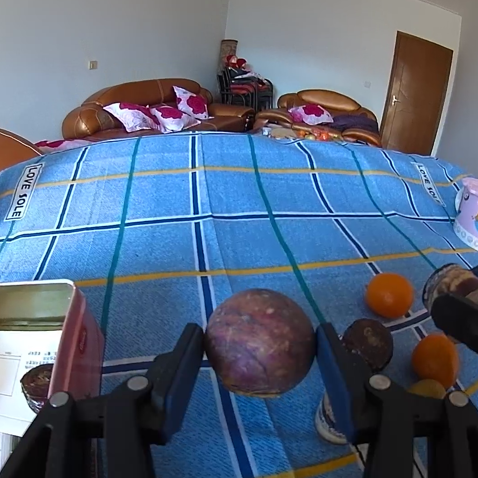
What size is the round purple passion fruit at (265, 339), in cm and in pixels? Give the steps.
Physical size ~ 4.4 cm
Edge pixels: (214, 369), (307, 316)
Size in the image = sqrt((307 - 214)**2 + (369 - 316)**2) = 107 px
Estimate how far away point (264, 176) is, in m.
0.333
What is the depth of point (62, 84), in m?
1.535
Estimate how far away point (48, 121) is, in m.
1.576
